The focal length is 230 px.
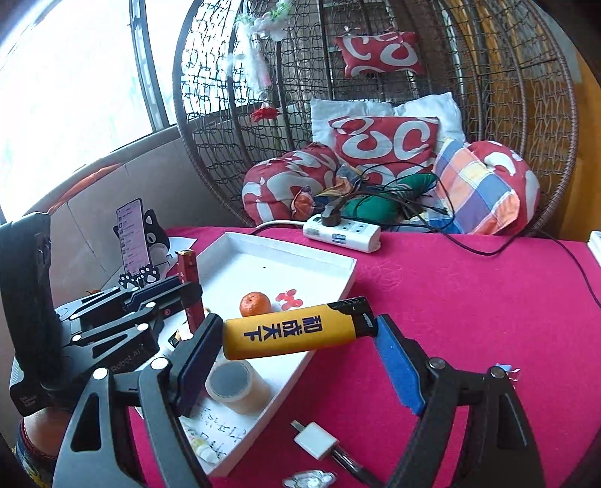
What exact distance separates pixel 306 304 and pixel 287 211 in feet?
0.804

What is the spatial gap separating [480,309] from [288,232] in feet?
1.178

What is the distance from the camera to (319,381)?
0.216m

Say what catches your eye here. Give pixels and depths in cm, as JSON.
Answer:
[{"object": "yellow lighter", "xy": [296, 330], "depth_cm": 11.0}, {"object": "white charger", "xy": [315, 439], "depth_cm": 14.8}, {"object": "tape roll", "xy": [233, 384], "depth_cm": 18.3}, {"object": "power strip", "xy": [342, 231], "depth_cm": 36.7}]

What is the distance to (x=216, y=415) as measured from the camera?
0.641ft

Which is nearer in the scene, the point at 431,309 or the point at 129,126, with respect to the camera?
the point at 431,309

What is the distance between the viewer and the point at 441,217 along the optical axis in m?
0.425

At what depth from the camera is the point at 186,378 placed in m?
0.065

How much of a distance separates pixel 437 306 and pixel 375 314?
83 millimetres

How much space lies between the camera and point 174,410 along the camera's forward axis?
0.051 metres

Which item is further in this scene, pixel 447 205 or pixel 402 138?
pixel 402 138

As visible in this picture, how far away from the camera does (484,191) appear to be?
0.323 metres

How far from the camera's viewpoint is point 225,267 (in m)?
0.403

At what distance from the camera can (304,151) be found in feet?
2.109

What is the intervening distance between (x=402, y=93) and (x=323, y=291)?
0.895m

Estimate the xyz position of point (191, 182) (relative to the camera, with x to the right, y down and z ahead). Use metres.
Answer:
(-0.358, -0.239, 0.693)

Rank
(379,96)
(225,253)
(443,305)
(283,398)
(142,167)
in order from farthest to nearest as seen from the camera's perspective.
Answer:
(379,96)
(142,167)
(225,253)
(443,305)
(283,398)

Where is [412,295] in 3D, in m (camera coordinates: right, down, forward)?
(0.151, 0.055, 0.274)
